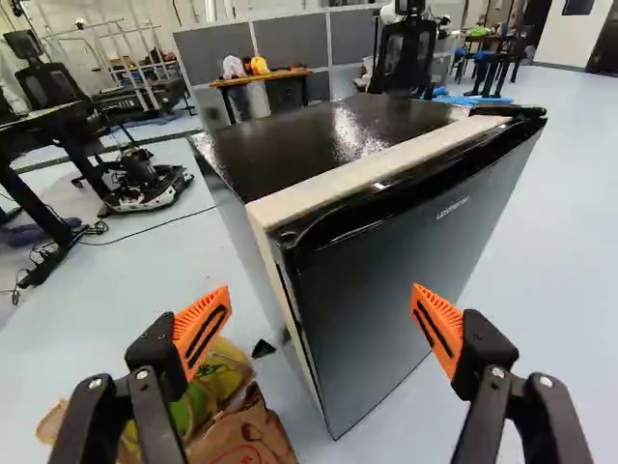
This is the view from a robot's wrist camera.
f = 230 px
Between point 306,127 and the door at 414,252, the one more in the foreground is the door at 414,252.
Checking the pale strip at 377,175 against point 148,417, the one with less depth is point 148,417.
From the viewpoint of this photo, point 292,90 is 2801 millimeters away.
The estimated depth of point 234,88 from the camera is 2756 millimeters.
